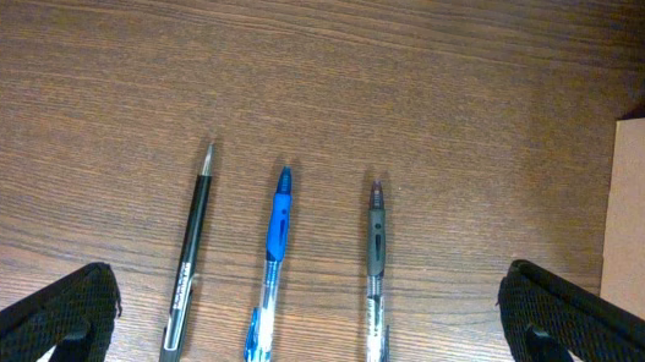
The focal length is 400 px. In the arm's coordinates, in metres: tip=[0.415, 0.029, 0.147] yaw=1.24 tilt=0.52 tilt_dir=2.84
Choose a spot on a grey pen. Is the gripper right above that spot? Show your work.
Grey pen: pixel (376, 239)
Going straight down, the gripper lands at: (317, 210)
Error right in the picture ≈ 0.037 m
Error up in the picture ≈ -0.017 m
Picture right, in the arm's axes = (cos(yaw), sin(yaw)) = (cos(1.24), sin(1.24)) = (0.325, 0.946)
Picture up, in the arm's axes = (-sin(yaw), cos(yaw)) = (-0.946, 0.325)
Move = error right × picture right + error up × picture up = 0.037 × (0.325, 0.946) + (-0.017) × (-0.946, 0.325) = (0.028, 0.029) m
Goal = tip + move = (0.415, 0.029) + (0.028, 0.029) = (0.443, 0.058) m
Distance to move = √(0.028² + 0.029²) = 0.040 m
Lined up (within 0.02 m)? 0.040 ≥ 0.02, so no
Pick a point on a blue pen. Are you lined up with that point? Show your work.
Blue pen: pixel (261, 327)
Going straight down, the gripper lands at: (317, 210)
Error right in the picture ≈ -0.034 m
Error up in the picture ≈ -0.071 m
Picture right, in the arm's axes = (cos(yaw), sin(yaw)) = (cos(1.24), sin(1.24)) = (0.325, 0.946)
Picture up, in the arm's axes = (-sin(yaw), cos(yaw)) = (-0.946, 0.325)
Move = error right × picture right + error up × picture up = -0.034 × (0.325, 0.946) + (-0.071) × (-0.946, 0.325) = (0.056, -0.055) m
Goal = tip + move = (0.415, 0.029) + (0.056, -0.055) = (0.471, -0.026) m
Distance to move = √(0.056² + (-0.055)²) = 0.078 m
Lined up (within 0.02 m)? 0.078 ≥ 0.02, so no
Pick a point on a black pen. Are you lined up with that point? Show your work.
Black pen: pixel (182, 289)
Going straight down, the gripper lands at: (317, 210)
Error right in the picture ≈ -0.082 m
Error up in the picture ≈ -0.048 m
Picture right, in the arm's axes = (cos(yaw), sin(yaw)) = (cos(1.24), sin(1.24)) = (0.325, 0.946)
Picture up, in the arm's axes = (-sin(yaw), cos(yaw)) = (-0.946, 0.325)
Move = error right × picture right + error up × picture up = -0.082 × (0.325, 0.946) + (-0.048) × (-0.946, 0.325) = (0.019, -0.093) m
Goal = tip + move = (0.415, 0.029) + (0.019, -0.093) = (0.434, -0.064) m
Distance to move = √(0.019² + (-0.093)²) = 0.095 m
Lined up (within 0.02 m)? 0.095 ≥ 0.02, so no
